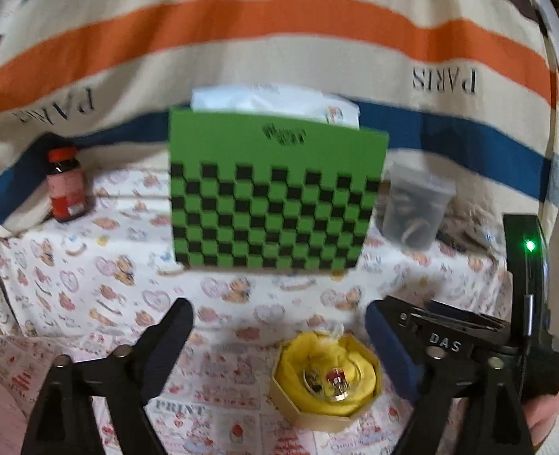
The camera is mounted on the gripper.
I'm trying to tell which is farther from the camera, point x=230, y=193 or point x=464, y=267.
Point x=464, y=267

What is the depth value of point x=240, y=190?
About 18 centimetres

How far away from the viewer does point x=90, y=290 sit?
About 23 centimetres

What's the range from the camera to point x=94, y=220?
About 25 centimetres

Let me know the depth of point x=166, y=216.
About 29 centimetres

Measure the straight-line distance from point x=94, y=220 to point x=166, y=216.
About 11 centimetres

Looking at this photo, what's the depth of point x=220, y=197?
About 18 centimetres

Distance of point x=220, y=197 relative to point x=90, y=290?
About 22 centimetres

